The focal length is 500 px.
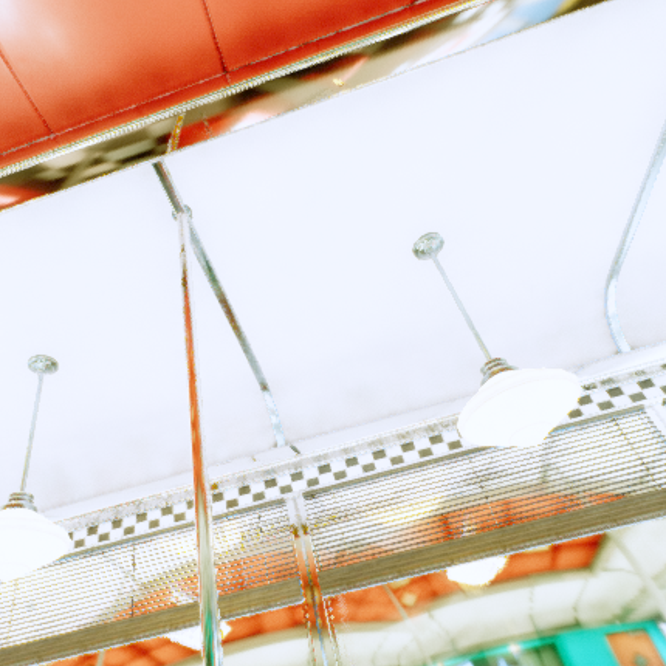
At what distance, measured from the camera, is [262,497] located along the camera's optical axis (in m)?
2.79

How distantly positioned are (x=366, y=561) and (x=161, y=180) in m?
2.00

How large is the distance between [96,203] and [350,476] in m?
1.90

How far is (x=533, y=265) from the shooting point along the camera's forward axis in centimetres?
274

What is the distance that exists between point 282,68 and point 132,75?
0.53 metres

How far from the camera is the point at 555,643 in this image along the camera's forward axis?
2.17 meters

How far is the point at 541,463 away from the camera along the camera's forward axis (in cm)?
274

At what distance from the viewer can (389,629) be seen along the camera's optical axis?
2285 mm

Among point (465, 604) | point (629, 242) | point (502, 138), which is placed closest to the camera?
point (502, 138)

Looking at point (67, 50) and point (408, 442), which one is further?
point (408, 442)

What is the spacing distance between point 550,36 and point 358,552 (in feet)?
7.52

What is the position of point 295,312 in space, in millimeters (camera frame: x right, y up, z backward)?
(-210, 91, -2570)

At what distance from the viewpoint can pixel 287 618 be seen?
7.78ft

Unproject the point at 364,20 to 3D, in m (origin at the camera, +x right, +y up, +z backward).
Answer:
(0.09, 1.04, -1.86)

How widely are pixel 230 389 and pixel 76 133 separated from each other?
158cm

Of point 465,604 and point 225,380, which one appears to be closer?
point 465,604

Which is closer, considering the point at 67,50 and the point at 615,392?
the point at 67,50

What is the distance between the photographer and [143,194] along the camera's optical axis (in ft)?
6.35

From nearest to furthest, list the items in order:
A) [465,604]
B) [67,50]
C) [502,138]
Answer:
[67,50] < [502,138] < [465,604]

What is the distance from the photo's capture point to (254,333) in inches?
103

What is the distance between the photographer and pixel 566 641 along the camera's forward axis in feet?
7.13

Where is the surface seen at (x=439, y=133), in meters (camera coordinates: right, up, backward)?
(0.39, 0.75, -2.09)

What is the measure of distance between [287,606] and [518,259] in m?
2.12
